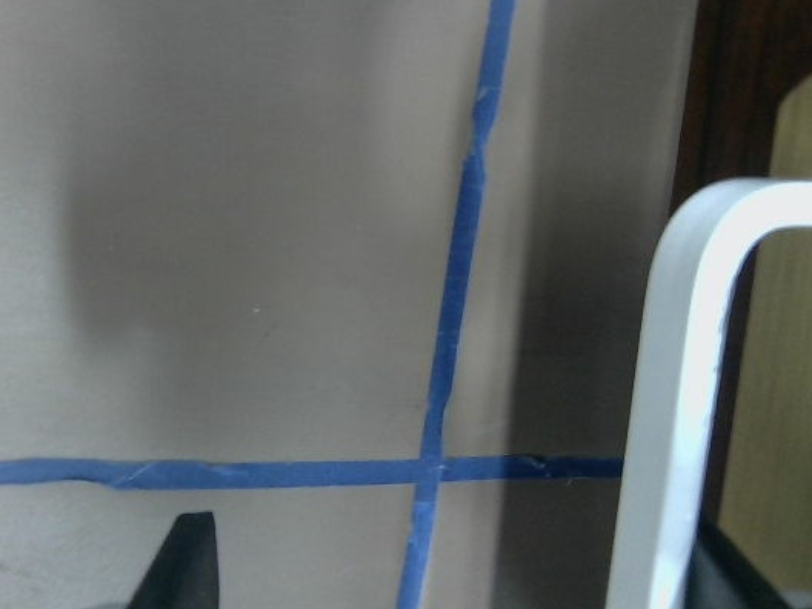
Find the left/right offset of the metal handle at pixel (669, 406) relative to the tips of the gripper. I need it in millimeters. 50 to the right
